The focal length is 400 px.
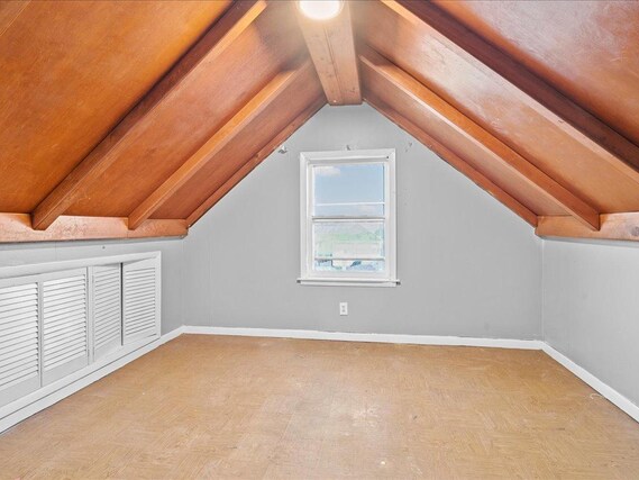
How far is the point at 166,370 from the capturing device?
3.10m

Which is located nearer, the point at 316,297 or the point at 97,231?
the point at 97,231

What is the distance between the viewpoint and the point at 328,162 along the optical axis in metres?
3.89

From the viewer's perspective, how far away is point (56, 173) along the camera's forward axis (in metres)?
2.15

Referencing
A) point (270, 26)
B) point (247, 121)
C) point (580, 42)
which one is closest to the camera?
point (580, 42)

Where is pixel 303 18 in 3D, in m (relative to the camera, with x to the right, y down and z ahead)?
(-0.08, -1.12, 2.01)

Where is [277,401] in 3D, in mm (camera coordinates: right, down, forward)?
(-265, 1033, 2547)

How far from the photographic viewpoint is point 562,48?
1463 millimetres

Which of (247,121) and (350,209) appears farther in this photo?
(350,209)

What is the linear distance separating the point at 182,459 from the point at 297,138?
9.38 feet

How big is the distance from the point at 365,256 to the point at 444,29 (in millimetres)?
2419

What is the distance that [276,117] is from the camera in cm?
338

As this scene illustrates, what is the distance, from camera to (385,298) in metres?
3.81

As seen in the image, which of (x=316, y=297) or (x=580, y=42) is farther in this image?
(x=316, y=297)

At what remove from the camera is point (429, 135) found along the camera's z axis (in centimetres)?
348

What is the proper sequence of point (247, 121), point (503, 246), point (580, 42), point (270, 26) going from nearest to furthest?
point (580, 42) → point (270, 26) → point (247, 121) → point (503, 246)

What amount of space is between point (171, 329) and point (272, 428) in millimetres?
2117

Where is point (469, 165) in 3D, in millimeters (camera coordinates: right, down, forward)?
(1298, -639, 3428)

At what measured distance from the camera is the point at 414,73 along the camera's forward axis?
242 cm

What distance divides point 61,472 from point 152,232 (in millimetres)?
2027

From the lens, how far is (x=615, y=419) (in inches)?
90.3

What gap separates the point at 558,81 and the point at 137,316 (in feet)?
11.0

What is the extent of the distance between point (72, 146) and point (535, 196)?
3039mm
